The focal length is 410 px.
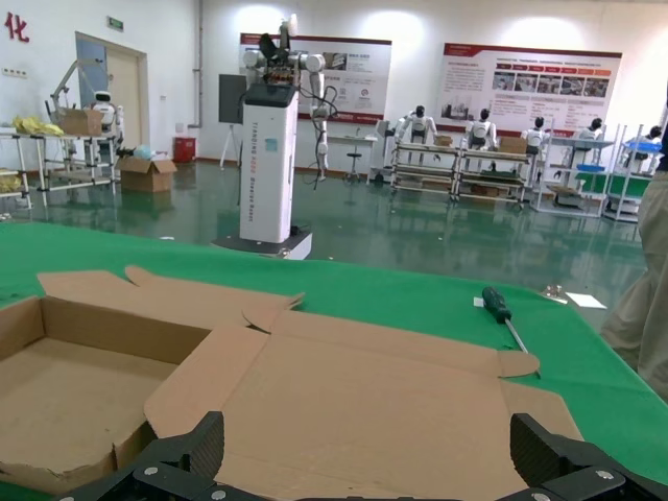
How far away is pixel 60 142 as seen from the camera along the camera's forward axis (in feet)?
16.50

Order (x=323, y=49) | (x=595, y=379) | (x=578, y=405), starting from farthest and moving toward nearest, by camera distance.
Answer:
1. (x=323, y=49)
2. (x=595, y=379)
3. (x=578, y=405)

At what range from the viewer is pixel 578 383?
0.49 m

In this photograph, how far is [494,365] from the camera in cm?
40.6

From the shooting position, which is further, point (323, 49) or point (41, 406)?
point (323, 49)

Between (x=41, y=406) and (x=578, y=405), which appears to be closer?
(x=41, y=406)

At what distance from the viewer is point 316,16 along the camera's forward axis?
21.087 feet

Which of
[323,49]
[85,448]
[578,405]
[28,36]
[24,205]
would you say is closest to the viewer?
[85,448]

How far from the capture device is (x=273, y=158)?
8.191 ft

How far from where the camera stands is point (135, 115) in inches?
246.88

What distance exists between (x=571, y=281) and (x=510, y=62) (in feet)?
13.73

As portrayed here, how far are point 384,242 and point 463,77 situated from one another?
380.0 cm

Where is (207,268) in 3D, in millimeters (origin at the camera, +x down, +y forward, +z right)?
(29, 739, -233)

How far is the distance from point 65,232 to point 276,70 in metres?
2.06

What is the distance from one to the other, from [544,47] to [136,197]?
6.04 metres

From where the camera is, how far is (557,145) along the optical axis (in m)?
5.92

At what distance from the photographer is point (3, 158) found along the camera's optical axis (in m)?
4.15

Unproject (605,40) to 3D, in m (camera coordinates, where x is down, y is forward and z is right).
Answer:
(-3.057, 5.805, 3.872)

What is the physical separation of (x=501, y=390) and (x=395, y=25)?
6958 mm

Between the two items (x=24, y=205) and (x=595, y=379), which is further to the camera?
(x=24, y=205)

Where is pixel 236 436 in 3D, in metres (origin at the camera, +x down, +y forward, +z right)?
(0.133, 0.294, -0.072)

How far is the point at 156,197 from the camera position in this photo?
4907 millimetres

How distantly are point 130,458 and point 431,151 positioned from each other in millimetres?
6147
